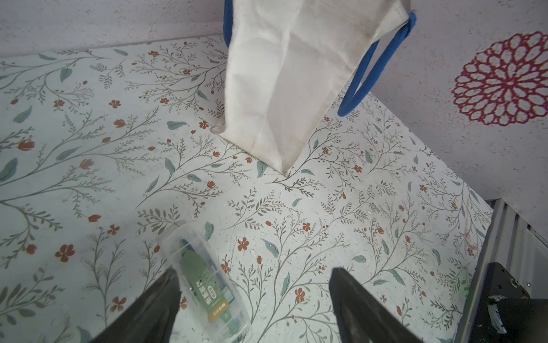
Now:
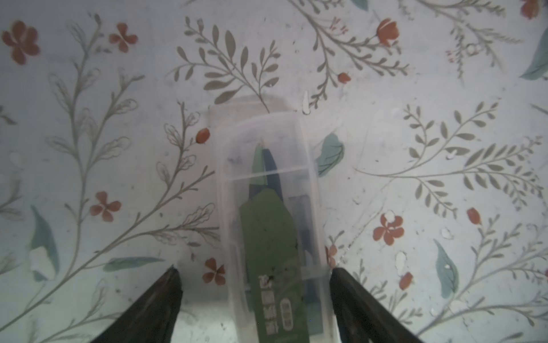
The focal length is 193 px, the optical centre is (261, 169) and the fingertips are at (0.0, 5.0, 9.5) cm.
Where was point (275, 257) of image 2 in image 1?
[199, 272]
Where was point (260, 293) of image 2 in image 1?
[198, 289]
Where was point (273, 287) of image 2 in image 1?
[202, 284]
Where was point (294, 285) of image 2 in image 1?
[210, 278]
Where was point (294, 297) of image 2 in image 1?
[212, 283]
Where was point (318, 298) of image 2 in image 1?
[223, 279]
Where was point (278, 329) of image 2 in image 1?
[211, 300]
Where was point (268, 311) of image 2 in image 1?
[204, 295]
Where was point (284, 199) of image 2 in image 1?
[196, 253]
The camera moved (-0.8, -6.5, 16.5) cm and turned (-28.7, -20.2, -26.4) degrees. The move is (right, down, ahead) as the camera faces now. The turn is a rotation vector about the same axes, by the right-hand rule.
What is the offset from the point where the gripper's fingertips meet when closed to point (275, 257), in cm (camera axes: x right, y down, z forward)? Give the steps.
In image 1: (199, 272)
Lens distortion: small
Corrected for the turn = (199, 272) rotated by (28.7, 20.2, 26.4) degrees = (258, 149)
Parallax in y = 149 - 257 = -108 px
Pixels from centre = 149 - 169 = -20 px
Depth = (focal length × move down - pixels from centre × move ahead) / parallax = (193 × (-6.5) - (-20) × 16.5) / (-108) = (-1254.5 - (-330)) / (-108) = -924.5 / (-108) = 8.6 cm
Right of the camera ≈ 0.6 cm
Down from the camera ≈ 3.7 cm
From the fingertips = (right, down, depth) - fingertips = (0.6, 3.7, 8.6) - (0.0, 5.0, 9.5) = (0.6, -1.3, -0.9) cm
Is that point where the fingertips would close? maybe
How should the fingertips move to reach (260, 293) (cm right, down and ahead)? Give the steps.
In image 1: (198, 289)
Lens distortion: small
Corrected for the turn = (198, 289) rotated by (28.7, 20.2, 26.4) degrees = (253, 160)
Parallax in y = 160 - 293 = -133 px
Pixels from centre = 160 - 169 = -9 px
Depth = (focal length × move down - pixels from centre × move ahead) / parallax = (193 × (-6.5) - (-9) × 16.5) / (-133) = (-1254.5 - (-148.5)) / (-133) = -1106 / (-133) = 8.3 cm
Right of the camera ≈ 0.0 cm
Down from the camera ≈ 5.0 cm
From the fingertips = (right, down, depth) - fingertips = (0.0, 5.0, 8.3) - (0.0, 5.0, 9.5) = (0.0, 0.0, -1.2) cm
Is that point where the fingertips would close? yes
